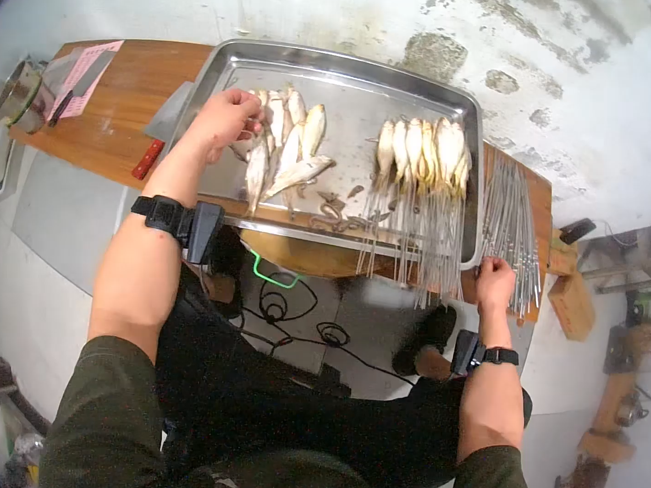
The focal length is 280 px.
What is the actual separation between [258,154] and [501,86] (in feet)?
1.71

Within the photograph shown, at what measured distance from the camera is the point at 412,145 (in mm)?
474

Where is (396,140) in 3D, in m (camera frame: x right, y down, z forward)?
(0.128, -0.193, 0.484)

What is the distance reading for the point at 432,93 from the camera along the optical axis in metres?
0.54

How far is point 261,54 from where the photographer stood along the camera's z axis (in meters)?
0.58

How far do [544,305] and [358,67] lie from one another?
1116 millimetres

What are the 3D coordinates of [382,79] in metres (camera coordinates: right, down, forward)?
(0.115, -0.361, 0.532)

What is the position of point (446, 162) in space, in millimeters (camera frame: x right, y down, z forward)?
(211, -147, 452)

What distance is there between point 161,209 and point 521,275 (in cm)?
74.5

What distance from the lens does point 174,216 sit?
0.28m

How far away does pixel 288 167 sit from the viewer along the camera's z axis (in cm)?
48.3

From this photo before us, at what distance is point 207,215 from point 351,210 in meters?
0.27

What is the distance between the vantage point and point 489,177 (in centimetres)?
61.2

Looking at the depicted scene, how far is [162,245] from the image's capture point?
257 millimetres

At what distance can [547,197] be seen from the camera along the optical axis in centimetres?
63.1

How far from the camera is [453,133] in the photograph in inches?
18.21
